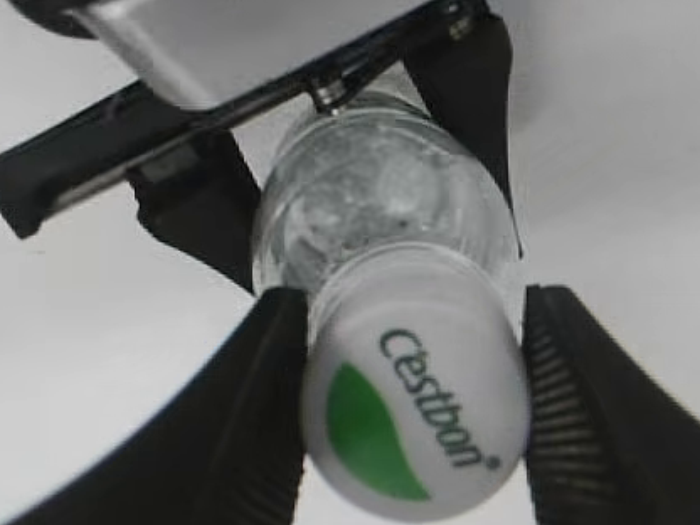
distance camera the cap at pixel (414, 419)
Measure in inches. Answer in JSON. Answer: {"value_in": 4.3}
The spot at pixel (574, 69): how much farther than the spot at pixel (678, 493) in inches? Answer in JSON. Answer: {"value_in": 8.0}
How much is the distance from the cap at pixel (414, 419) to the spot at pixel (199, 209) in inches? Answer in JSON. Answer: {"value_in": 4.4}
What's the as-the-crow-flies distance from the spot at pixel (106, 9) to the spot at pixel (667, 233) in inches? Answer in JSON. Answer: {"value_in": 8.9}
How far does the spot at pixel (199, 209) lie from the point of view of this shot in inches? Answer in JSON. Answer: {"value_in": 8.1}
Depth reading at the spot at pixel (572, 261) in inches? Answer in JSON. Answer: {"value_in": 11.5}
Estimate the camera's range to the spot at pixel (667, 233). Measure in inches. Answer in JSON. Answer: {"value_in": 11.4}
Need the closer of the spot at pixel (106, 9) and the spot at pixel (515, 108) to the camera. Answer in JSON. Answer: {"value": "spot at pixel (106, 9)"}
